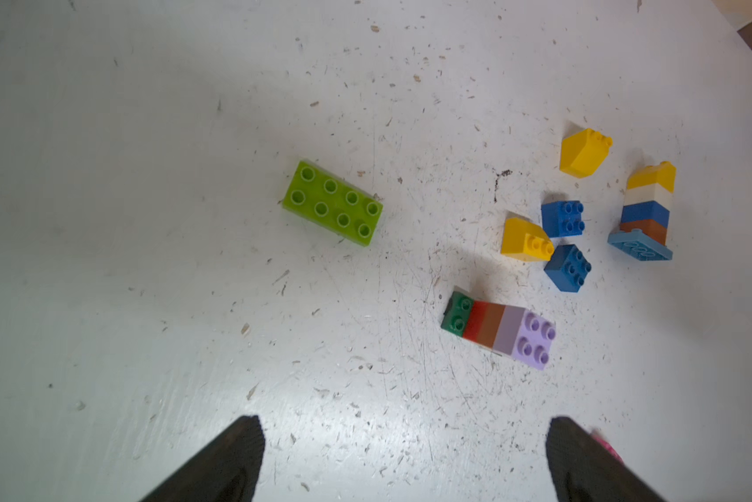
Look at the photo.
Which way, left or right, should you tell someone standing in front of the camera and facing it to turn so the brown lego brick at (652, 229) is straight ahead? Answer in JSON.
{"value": "left"}
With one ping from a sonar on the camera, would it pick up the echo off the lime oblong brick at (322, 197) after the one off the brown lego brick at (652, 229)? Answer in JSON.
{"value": "no"}
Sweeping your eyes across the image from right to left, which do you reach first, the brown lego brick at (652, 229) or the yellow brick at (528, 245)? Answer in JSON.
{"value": "the brown lego brick"}
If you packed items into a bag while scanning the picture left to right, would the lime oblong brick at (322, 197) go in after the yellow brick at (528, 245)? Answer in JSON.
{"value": "no"}
